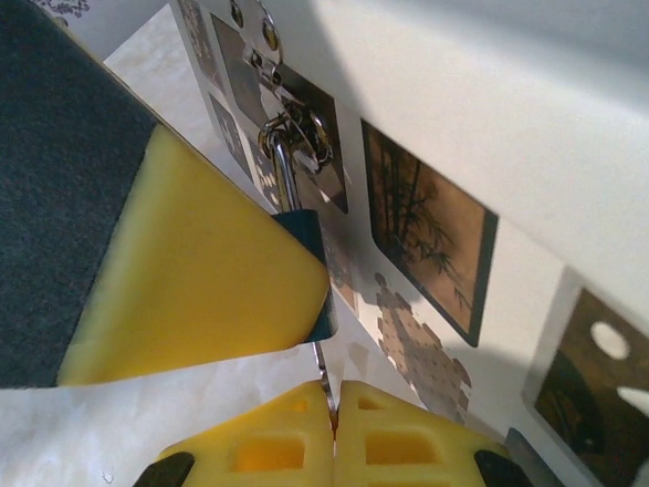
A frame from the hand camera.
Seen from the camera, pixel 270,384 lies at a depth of 7.0 inches.
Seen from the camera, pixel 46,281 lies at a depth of 2.0 inches.
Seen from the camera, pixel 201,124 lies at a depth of 12.8 inches.
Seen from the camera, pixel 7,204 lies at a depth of 2.0 inches.
